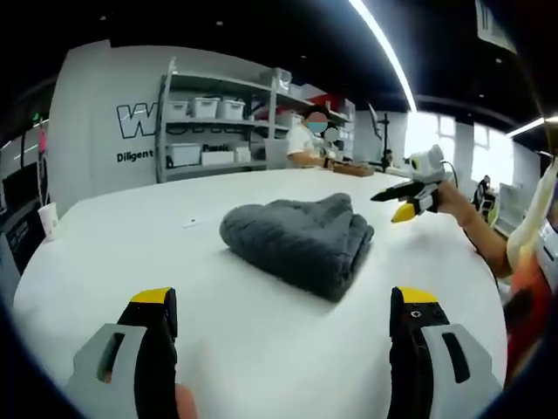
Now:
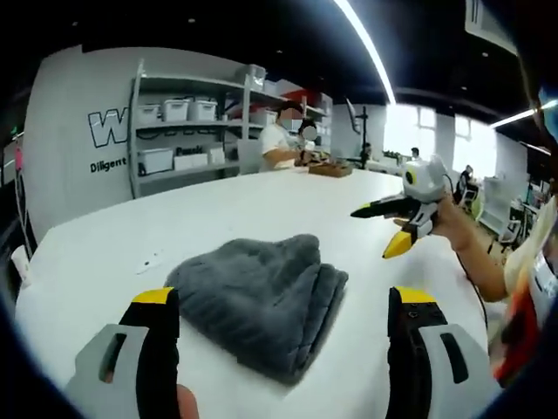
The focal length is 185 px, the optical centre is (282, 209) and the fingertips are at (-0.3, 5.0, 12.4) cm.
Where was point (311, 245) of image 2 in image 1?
[345, 199]
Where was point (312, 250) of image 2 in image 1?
[346, 202]
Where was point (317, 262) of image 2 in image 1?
[351, 210]
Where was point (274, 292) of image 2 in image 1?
[318, 226]
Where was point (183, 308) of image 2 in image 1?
[238, 237]
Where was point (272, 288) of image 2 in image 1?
[316, 225]
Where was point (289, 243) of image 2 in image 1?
[328, 199]
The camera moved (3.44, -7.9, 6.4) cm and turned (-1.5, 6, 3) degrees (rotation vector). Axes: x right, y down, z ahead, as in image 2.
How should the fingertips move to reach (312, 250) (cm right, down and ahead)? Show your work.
Same point in image 1: (346, 202)
Lens distortion: small
Without the rotation = (346, 202) rotated by (1.5, -6, -3) degrees = (325, 195)
Parallax in y = 195 - 250 = -55 px
Pixels from centre = 195 - 209 = -14 px
Depth = (focal length * move down - pixels from centre * move ahead) / parallax = (185 * (-7.9) - (-14) * 6.4) / (-55) = (-1461.5 - (-89.6)) / (-55) = -1371.9 / (-55) = 24.9 cm
Right of the camera: about 4.1 cm
Down from the camera: about 5.7 cm
Offset = (right, down, depth) - fingertips = (4.1, 5.7, 24.9) - (-0.3, 5.0, 12.4) = (4.4, 0.7, 12.5) cm
Between the fingers? no
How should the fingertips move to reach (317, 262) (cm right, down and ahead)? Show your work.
Same point in image 1: (351, 210)
Lens distortion: small
Without the rotation = (351, 210) rotated by (1.5, -6, -3) degrees = (330, 202)
Parallax in y = 202 - 262 = -60 px
Pixels from centre = 202 - 209 = -7 px
Depth = (focal length * move down - pixels from centre * move ahead) / parallax = (185 * (-7.9) - (-7) * 6.4) / (-60) = (-1461.5 - (-44.8)) / (-60) = -1416.7 / (-60) = 23.6 cm
Right of the camera: about 4.7 cm
Down from the camera: about 7.0 cm
Offset = (right, down, depth) - fingertips = (4.7, 7.0, 23.6) - (-0.3, 5.0, 12.4) = (5.0, 2.0, 11.2) cm
Between the fingers? no
